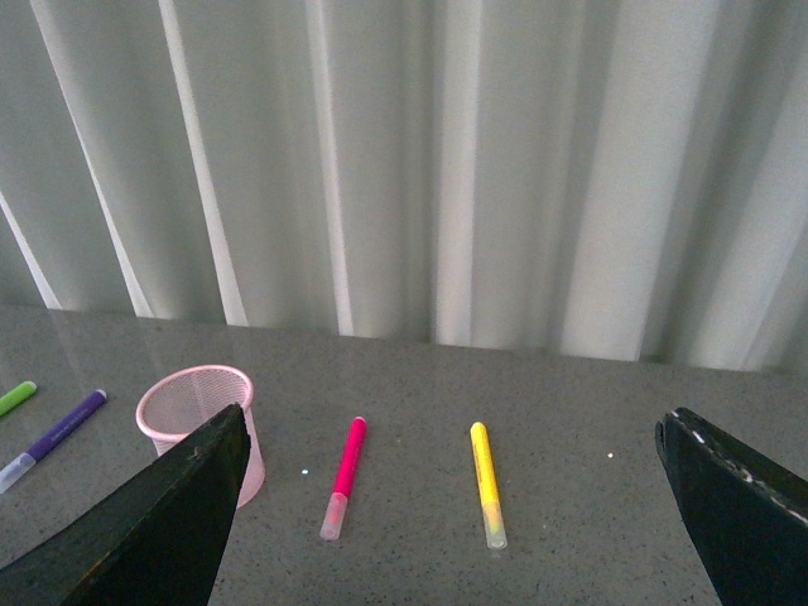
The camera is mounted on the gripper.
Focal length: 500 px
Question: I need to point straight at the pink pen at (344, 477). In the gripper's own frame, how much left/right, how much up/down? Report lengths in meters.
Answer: Left by 0.063 meters, then down by 0.290 meters.

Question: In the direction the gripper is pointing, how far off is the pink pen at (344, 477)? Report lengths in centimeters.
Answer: 24.1 centimeters.

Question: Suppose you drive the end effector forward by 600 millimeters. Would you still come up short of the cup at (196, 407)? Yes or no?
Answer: No.

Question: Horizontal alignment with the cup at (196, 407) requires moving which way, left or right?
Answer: Left.

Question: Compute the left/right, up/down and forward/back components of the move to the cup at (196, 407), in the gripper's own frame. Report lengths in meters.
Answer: Left by 0.195 meters, then down by 0.230 meters, then forward by 0.267 meters.

